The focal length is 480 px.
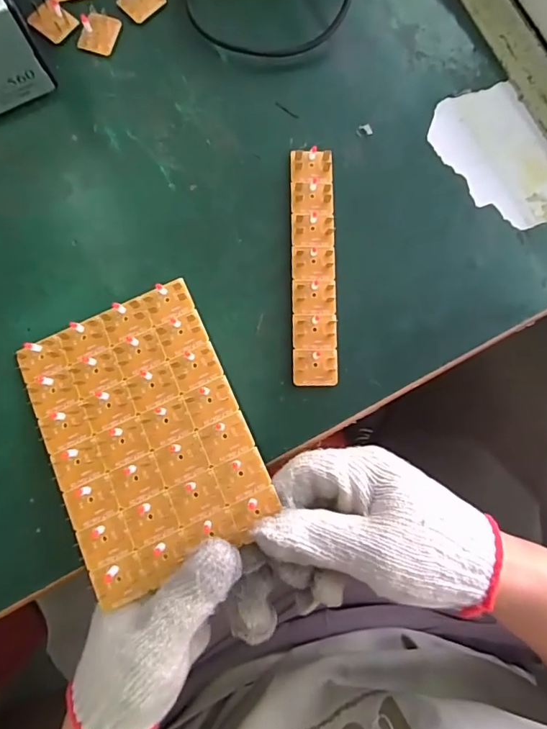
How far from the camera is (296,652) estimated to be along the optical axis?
1.287 feet

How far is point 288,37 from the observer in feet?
1.117

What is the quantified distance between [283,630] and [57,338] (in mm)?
301

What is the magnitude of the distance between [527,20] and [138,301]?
1.220 ft

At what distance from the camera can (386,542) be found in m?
0.258

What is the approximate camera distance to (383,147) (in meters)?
0.336

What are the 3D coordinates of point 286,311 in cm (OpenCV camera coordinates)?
(0.9, -3.7, 32.3)

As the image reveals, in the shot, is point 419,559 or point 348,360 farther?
point 348,360

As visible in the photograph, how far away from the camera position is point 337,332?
32.3cm

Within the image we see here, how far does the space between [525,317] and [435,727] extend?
264 millimetres

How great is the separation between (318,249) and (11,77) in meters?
0.229

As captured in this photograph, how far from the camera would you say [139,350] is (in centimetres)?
30.5

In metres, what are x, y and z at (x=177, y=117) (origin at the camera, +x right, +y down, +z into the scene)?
(-0.069, -0.180, 0.332)

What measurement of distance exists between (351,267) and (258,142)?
4.47 inches

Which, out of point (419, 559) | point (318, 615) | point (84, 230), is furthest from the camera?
point (318, 615)

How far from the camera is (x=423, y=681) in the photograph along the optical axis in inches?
14.99

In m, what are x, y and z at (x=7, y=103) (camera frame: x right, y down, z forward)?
(-0.182, -0.180, 0.314)

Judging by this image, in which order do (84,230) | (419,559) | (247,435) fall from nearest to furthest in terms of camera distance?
(419,559) → (247,435) → (84,230)

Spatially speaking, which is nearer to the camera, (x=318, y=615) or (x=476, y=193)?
(x=476, y=193)

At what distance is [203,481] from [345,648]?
7.90 inches

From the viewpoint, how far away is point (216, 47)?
0.338 meters

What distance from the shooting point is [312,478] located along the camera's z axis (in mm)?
287

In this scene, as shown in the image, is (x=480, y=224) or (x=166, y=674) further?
(x=480, y=224)
